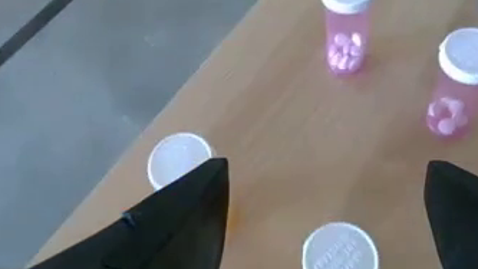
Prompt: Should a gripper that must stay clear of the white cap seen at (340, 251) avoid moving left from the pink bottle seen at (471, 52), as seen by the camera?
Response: Yes

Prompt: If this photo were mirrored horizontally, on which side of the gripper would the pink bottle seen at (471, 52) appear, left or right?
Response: Left

